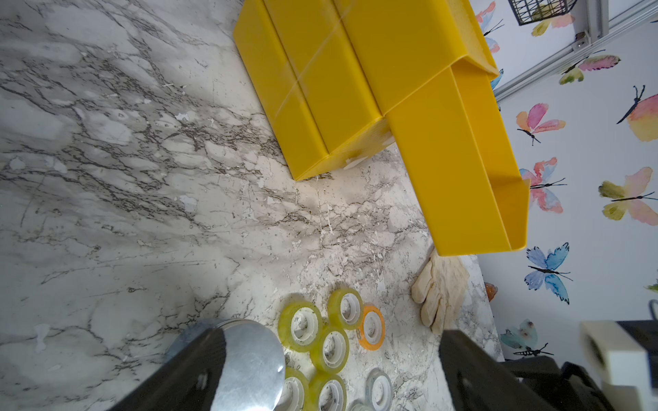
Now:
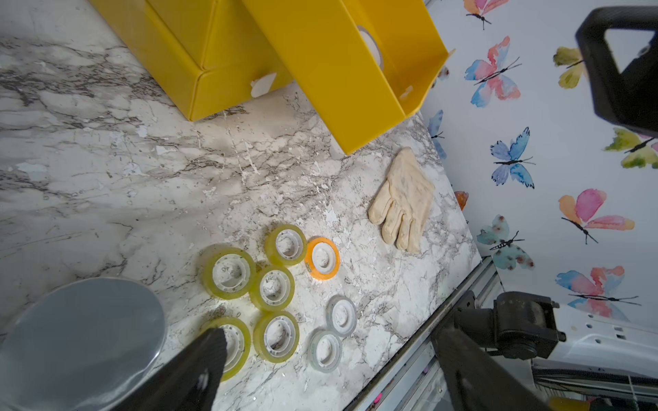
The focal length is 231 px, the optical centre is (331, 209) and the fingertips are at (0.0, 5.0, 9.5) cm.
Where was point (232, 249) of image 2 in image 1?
[307, 302]
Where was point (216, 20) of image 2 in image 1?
[362, 131]
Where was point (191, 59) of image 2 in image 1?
[323, 144]
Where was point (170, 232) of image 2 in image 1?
[263, 274]
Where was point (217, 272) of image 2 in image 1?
[292, 321]
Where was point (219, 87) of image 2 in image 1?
[329, 163]
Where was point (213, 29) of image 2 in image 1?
[356, 135]
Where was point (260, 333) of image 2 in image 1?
[315, 393]
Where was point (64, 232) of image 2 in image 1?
[195, 258]
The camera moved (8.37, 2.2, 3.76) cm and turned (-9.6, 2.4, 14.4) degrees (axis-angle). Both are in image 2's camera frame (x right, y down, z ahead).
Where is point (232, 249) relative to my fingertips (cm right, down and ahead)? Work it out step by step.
Match in image 1: (307, 302)
Lens distortion: small
Corrected for the turn = (307, 302) rotated by (9.6, -2.4, -14.4) degrees = (317, 264)
Disparity in x = 317 - 232 = 85 px
Pixels from centre = 317 - 331 = -14 px
Depth = (focal length * move right - pixels from centre * move ahead) / disparity = (231 * 8.37 - (-14) * 3.76) / 85 = (1933.47 - (-52.64)) / 85 = 1986.11 / 85 = 23.4 cm
Right of the camera ≈ -10.1 cm
Down from the camera ≈ 3.8 cm
From the fingertips = (right, down, depth) - fingertips = (-10.1, 3.8, 23.4) - (0.0, 5.0, 9.5) = (-10.1, -1.2, 13.9) cm
If I closed now, would that point be between the fingertips? no
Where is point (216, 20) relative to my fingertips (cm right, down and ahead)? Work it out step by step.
Match in image 1: (362, 131)
Lens distortion: small
Corrected for the turn = (362, 131) rotated by (9.6, -2.4, -14.4) degrees = (327, 81)
Disparity in x = 327 - 216 = 111 px
Pixels from centre = 327 - 331 = -4 px
Depth = (focal length * move right - pixels from centre * move ahead) / disparity = (231 * 8.37 - (-4) * 3.76) / 111 = (1933.47 - (-15.04)) / 111 = 1948.51 / 111 = 17.6 cm
Right of the camera ≈ -8.9 cm
Down from the camera ≈ -13.6 cm
From the fingertips = (right, down, depth) - fingertips = (-8.9, -13.6, 17.6) - (0.0, 5.0, 9.5) = (-8.9, -18.6, 8.1) cm
If I closed now, would that point be between the fingertips? no
